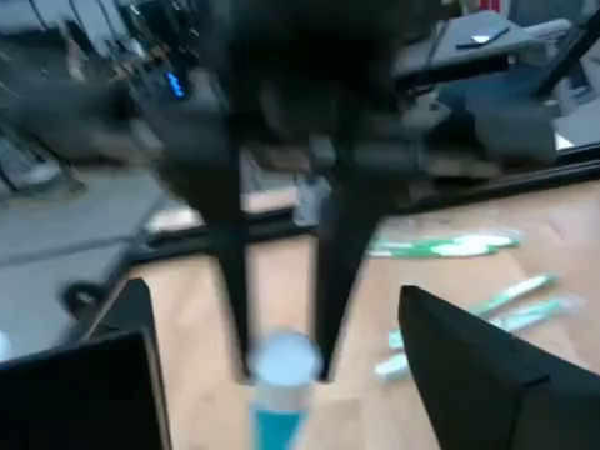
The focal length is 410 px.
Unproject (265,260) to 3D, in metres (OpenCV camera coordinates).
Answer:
(-0.049, 0.051, 0.576)

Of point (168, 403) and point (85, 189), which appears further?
point (85, 189)

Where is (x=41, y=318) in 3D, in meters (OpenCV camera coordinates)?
(-1.397, 0.504, 2.140)

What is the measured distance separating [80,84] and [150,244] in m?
0.590

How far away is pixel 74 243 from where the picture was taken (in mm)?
2856

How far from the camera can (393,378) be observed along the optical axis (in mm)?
362

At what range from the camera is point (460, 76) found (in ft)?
3.433

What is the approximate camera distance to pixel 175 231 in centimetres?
68.0

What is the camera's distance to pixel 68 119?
111 mm

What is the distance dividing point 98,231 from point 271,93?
10.353 feet

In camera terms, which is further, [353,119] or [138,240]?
[138,240]

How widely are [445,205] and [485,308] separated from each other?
0.211 m

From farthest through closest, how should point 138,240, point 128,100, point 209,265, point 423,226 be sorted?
point 138,240
point 209,265
point 423,226
point 128,100

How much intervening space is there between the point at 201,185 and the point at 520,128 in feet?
0.341

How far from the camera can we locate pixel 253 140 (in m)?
0.137

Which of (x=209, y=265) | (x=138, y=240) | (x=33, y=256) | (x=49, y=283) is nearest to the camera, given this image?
(x=209, y=265)

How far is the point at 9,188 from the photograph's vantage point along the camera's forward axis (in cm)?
404.2

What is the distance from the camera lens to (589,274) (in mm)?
411

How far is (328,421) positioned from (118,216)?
3.079 metres

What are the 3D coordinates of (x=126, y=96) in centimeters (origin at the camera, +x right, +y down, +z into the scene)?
(-5.1, -3.8, 11.9)

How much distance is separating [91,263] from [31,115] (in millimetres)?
2740

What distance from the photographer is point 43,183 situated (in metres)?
3.958

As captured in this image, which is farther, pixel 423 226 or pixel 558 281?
pixel 423 226
